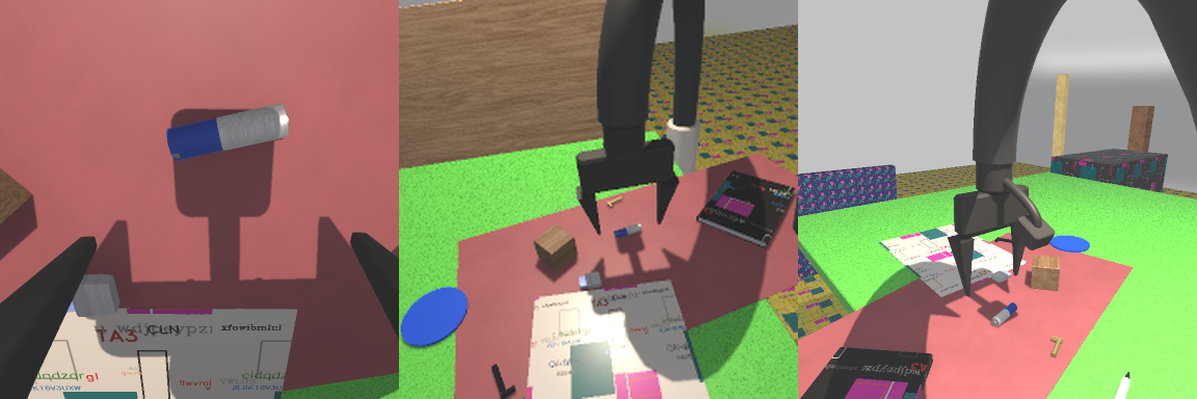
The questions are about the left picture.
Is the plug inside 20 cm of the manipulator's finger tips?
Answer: yep
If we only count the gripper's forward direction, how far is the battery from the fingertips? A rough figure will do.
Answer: 3 cm
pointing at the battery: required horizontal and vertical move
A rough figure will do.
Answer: right by 0 cm, up by 3 cm
